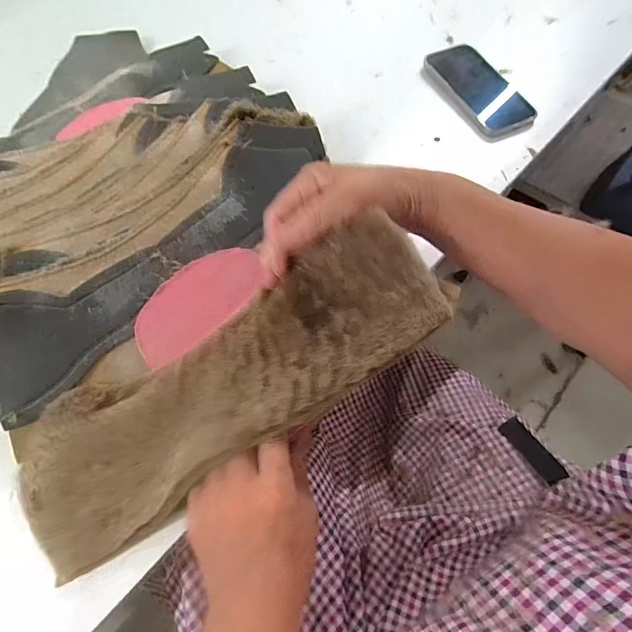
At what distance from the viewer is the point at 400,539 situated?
0.396 metres

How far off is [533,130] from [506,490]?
0.421 meters

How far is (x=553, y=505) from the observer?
294 millimetres

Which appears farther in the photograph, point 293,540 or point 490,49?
point 490,49

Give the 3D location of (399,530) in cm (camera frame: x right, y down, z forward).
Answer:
(8.3, 21.4, 40.0)

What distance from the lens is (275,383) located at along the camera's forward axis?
11.15 inches

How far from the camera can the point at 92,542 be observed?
283 mm

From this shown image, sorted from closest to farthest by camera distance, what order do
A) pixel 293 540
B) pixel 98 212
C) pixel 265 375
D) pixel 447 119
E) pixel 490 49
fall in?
1. pixel 293 540
2. pixel 265 375
3. pixel 98 212
4. pixel 447 119
5. pixel 490 49

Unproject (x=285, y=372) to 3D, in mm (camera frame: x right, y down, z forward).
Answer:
(-22, 40, 285)

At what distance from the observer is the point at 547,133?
1.577ft

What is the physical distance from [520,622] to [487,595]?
26 millimetres

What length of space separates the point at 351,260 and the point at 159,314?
0.571ft

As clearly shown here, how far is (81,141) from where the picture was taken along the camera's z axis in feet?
1.318

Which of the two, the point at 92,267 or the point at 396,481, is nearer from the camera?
the point at 92,267

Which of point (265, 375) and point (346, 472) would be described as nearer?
point (265, 375)

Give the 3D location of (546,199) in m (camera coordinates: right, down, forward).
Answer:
(0.471, -0.238, 0.816)

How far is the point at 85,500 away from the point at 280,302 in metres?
0.201

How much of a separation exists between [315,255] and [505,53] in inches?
19.15

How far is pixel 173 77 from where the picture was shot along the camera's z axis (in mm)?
472

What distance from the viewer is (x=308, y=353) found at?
285 mm

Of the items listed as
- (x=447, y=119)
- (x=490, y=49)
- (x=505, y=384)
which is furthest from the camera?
(x=505, y=384)

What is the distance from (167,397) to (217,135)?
0.779 ft

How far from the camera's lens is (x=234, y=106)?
0.371m
